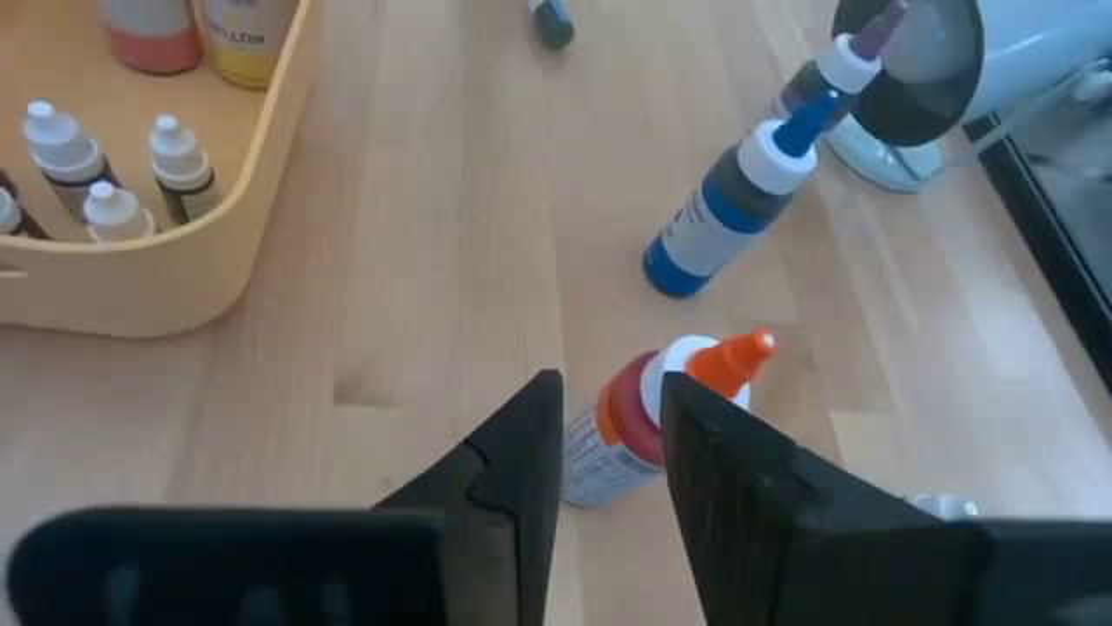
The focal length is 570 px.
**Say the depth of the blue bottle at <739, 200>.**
Roughly 22.5 cm.

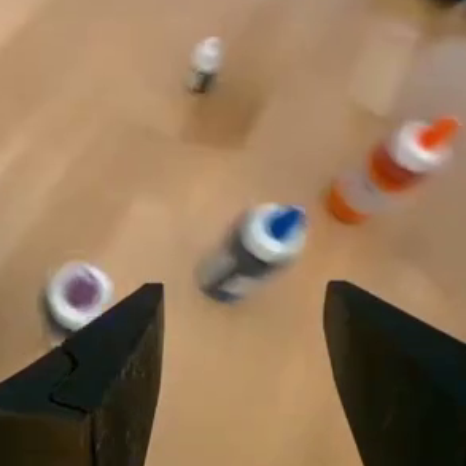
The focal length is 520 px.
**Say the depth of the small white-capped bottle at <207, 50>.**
Roughly 37.8 cm.

